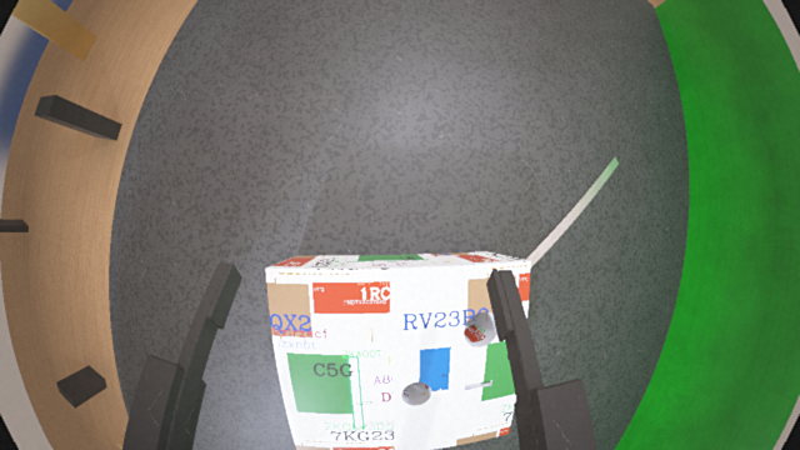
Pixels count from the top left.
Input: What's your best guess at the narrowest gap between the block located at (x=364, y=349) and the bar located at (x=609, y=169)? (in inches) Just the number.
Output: 1.2
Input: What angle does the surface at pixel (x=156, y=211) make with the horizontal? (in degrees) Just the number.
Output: 0
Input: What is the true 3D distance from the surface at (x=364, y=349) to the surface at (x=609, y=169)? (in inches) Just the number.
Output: 13.3
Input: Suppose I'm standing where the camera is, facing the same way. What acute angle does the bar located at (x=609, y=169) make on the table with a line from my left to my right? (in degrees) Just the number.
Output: 39
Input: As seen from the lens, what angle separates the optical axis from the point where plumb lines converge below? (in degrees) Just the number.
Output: 6
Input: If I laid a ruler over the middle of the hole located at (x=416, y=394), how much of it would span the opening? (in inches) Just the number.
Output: 0.8
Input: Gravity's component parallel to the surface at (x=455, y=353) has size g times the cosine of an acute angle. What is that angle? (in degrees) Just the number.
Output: 90
